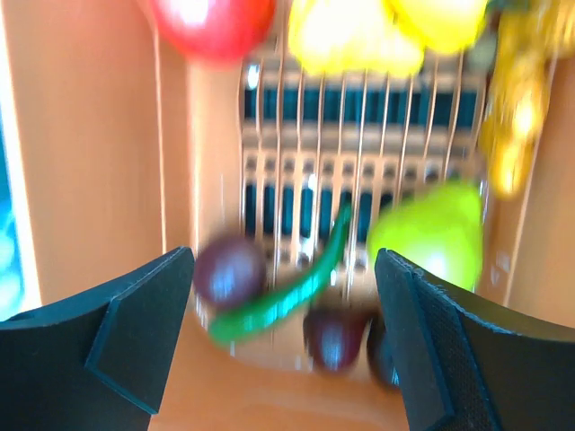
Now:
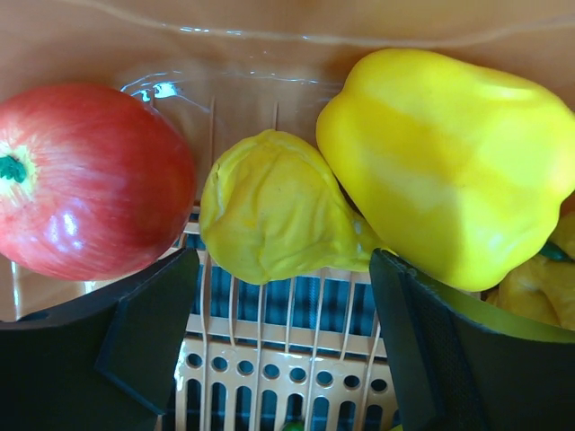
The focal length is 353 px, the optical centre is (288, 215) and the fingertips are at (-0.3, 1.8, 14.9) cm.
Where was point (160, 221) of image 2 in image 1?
[265, 14]
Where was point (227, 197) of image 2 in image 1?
out of view
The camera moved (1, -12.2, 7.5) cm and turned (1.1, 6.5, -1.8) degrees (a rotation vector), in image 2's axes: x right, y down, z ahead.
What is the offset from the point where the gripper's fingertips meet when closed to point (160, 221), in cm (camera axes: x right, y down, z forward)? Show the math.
In image 1: (265, 14)
Lens distortion: small
Without the rotation = (265, 14) rotated by (-1.1, -6.5, 1.8) degrees = (231, 19)
Parallax in y = 19 - 221 = -202 px
Pixels from centre = 19 - 215 = -196 px
Depth = (focal length * move down - pixels from centre * move ahead) / parallax = (353 * (-12.2) - (-196) * 7.5) / (-202) = (-4306.6 - (-1470)) / (-202) = -2836.6 / (-202) = 14.0 cm
Right of the camera = (x - centre x) * depth / focal length = (160 - 288) * 14.0 / 353 = -5.1 cm
Down from the camera = (y - centre y) * depth / focal length = (221 - 215) * 14.0 / 353 = 0.2 cm
Offset = (right, down, depth) - fingertips = (-5.1, 0.2, 14.0) - (-0.3, 1.8, 14.9) = (-4.8, -1.6, -0.9) cm
Between the fingers? maybe
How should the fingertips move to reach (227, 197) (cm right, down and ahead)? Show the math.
In image 1: out of view, so can't triangulate
Depth ~ 13.8 cm
Right of the camera = (x - centre x) * depth / focal length = (227 - 288) * 13.8 / 353 = -2.4 cm
Down from the camera = (y - centre y) * depth / focal length = (197 - 215) * 13.8 / 353 = -0.7 cm
Offset = (right, down, depth) - fingertips = (-2.4, -0.7, 13.8) - (-0.3, 1.8, 14.9) = (-2.1, -2.5, -1.1) cm
Between the fingers? no
